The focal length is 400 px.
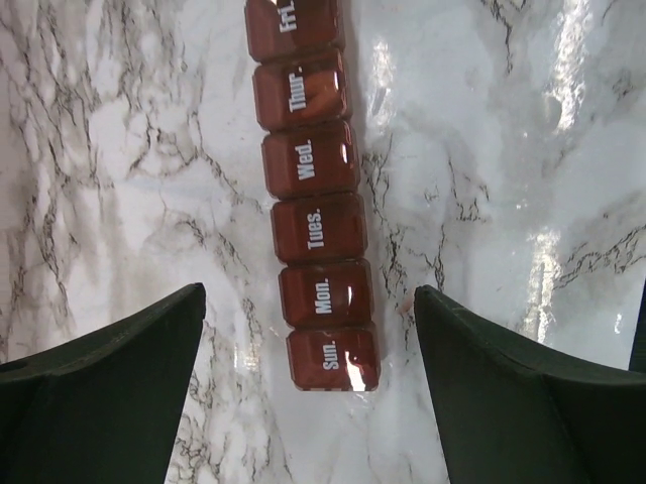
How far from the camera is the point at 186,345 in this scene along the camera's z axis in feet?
0.43

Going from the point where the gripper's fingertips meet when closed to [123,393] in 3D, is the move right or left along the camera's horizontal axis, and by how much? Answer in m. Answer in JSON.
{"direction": "left", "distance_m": 0.041}

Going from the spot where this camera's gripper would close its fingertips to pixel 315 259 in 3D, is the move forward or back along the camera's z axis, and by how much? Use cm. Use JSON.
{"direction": "forward", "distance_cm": 1.9}

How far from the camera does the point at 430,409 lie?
18.5 centimetres

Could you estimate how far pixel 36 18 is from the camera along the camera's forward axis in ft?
0.72

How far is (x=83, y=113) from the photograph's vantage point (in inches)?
8.65

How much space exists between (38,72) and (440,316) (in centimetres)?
25.6

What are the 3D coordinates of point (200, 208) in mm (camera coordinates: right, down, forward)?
(-65, -20, 206)

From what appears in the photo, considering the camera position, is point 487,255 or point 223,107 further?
point 223,107

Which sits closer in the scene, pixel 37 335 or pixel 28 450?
pixel 28 450

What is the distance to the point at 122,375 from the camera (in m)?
0.09

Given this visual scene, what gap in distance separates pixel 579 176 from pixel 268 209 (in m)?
0.14

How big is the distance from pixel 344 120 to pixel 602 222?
11.2cm

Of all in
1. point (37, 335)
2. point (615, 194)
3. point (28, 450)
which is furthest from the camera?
point (37, 335)

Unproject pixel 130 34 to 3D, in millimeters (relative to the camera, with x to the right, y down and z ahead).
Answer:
(-103, -112, 206)

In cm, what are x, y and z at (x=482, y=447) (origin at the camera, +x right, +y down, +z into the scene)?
(3.5, 4.4, 8.6)

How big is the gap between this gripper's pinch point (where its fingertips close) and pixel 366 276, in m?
0.03

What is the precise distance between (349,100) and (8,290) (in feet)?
0.81

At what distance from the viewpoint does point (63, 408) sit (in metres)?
0.07

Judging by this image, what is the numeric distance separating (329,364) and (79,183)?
0.581 feet

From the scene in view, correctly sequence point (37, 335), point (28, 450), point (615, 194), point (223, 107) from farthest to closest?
point (37, 335) > point (223, 107) > point (615, 194) > point (28, 450)

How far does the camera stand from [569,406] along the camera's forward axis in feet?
0.18

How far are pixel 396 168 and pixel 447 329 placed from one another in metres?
0.09

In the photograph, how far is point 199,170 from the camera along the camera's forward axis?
8.02 inches

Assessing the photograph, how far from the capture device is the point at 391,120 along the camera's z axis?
6.89 inches

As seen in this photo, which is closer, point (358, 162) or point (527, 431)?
point (527, 431)

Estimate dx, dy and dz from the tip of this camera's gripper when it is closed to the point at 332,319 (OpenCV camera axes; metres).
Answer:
(0.009, 0.012, 0.019)
